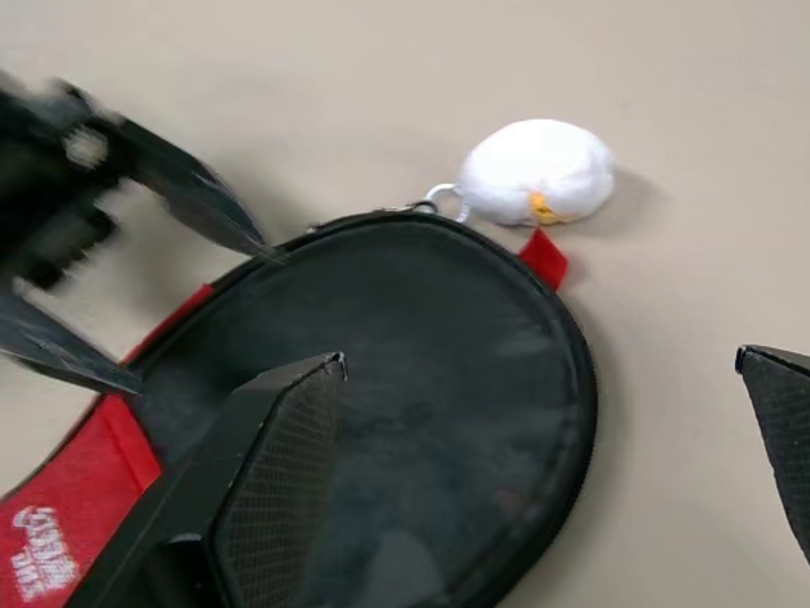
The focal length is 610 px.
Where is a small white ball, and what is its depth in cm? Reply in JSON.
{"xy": [541, 170], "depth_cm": 26.6}
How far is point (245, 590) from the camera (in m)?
0.07
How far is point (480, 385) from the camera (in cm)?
22.4
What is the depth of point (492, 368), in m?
0.23
